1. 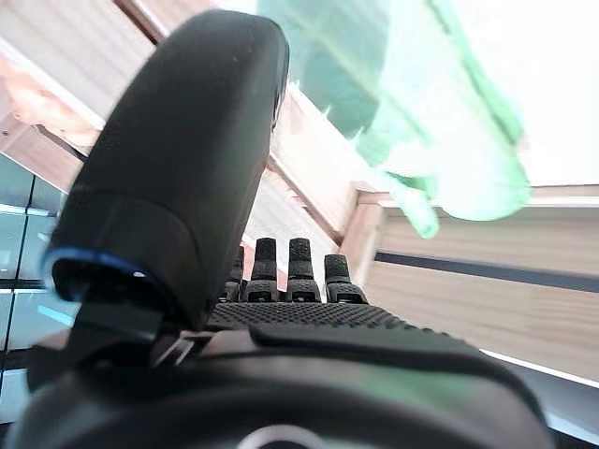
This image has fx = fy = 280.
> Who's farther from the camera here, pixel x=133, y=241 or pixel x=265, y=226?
It's pixel x=265, y=226.
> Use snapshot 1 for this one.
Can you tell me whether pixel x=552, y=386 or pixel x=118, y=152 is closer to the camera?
Pixel x=118, y=152.
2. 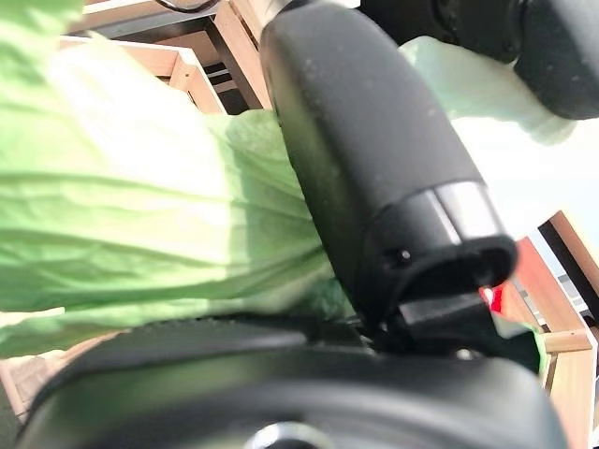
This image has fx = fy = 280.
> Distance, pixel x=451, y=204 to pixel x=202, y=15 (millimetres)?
Close to 612 mm.
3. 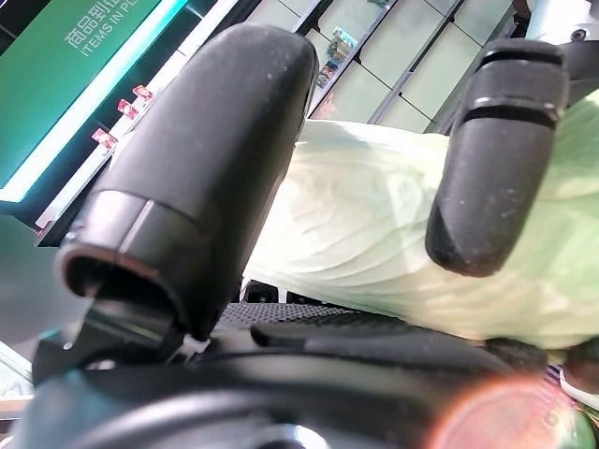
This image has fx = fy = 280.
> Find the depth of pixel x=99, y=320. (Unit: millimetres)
50 mm from the camera.
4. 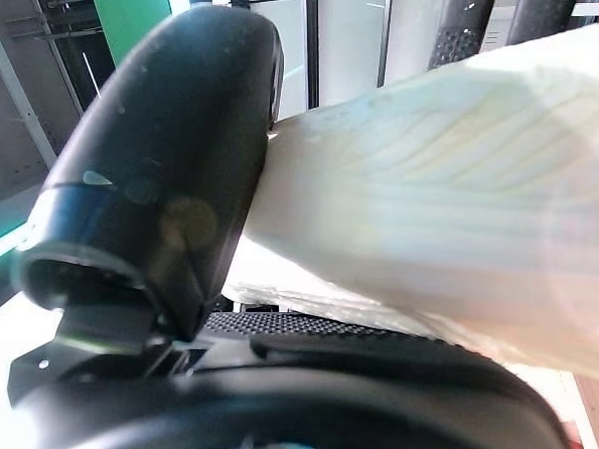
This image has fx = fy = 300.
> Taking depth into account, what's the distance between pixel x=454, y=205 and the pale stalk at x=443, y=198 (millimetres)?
About 3 mm.
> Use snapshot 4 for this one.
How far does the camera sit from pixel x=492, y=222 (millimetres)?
It's about 74 mm away.
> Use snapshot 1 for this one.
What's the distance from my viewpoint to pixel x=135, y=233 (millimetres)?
Roughly 50 mm.
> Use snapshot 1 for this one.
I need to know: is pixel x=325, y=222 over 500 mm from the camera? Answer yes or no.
no
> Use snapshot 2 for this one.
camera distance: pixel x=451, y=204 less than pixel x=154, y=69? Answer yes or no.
yes
